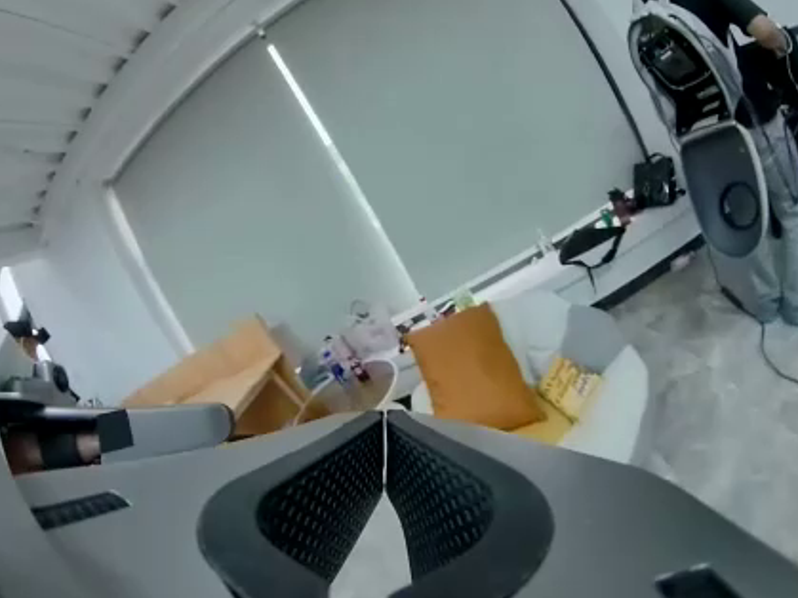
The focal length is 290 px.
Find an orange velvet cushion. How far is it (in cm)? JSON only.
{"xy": [469, 370], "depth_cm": 99.3}
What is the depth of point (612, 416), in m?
0.648
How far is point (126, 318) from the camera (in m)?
1.592
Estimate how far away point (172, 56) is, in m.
1.295
